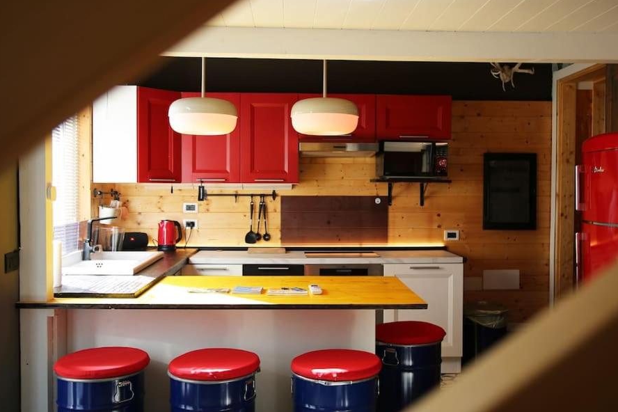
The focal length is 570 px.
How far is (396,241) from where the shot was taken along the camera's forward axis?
16.6 feet

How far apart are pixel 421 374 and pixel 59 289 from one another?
179 cm

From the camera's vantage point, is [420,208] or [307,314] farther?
[420,208]

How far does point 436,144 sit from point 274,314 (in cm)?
236

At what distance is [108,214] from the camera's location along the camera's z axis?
4.51m

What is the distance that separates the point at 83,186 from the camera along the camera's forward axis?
14.7 feet

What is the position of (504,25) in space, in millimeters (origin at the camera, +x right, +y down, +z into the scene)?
(1067, -987, 3094)

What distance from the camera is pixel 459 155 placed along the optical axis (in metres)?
5.03

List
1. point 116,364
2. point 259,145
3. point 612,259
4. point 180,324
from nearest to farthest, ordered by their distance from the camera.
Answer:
point 116,364 → point 180,324 → point 612,259 → point 259,145

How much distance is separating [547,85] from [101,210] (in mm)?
3992

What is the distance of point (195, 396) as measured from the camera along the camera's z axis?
2.28 m

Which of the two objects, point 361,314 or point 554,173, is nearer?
point 361,314

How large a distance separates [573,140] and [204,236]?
3.34 metres

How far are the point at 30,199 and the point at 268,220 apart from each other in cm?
261

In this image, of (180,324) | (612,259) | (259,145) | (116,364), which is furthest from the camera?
(259,145)

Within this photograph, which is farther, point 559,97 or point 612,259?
point 559,97

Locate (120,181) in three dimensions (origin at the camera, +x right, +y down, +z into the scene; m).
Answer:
(-1.49, -0.19, 4.48)

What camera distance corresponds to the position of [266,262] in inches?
173

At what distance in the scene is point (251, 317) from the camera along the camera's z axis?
2.79m

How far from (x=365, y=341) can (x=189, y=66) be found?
3.08m

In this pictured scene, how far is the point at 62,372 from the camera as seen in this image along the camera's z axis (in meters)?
2.28

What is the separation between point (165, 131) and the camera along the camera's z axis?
4.57 metres

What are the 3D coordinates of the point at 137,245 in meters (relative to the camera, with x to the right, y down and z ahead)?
(-1.43, 0.33, 4.71)
